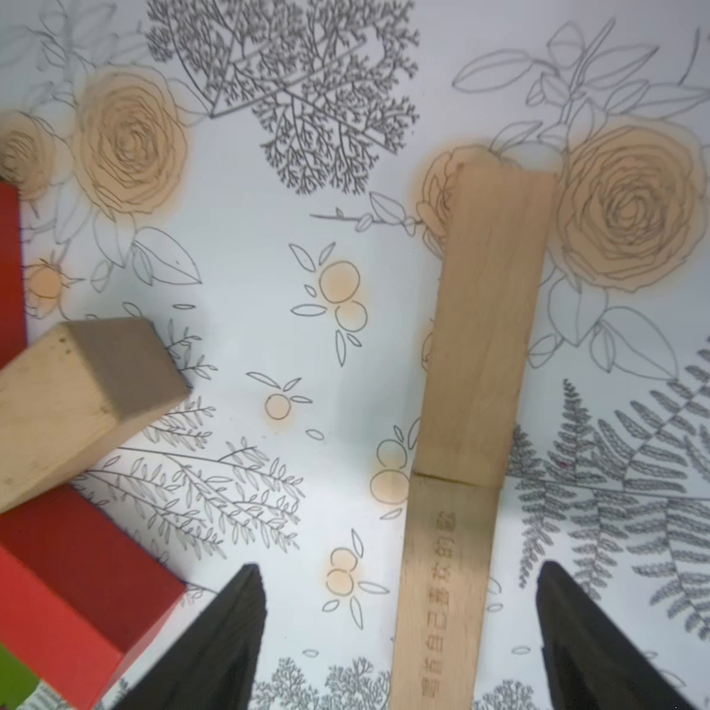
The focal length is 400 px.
**Do I correct left or right to get aligned with the engraved thin wooden bar at (449,584)? Tell me briefly.**
Right, as far as I can tell.

**how far forward must the claw go to be level with the engraved thin wooden bar at (449,584)
Tell me briefly.**
Approx. 0.012 m.

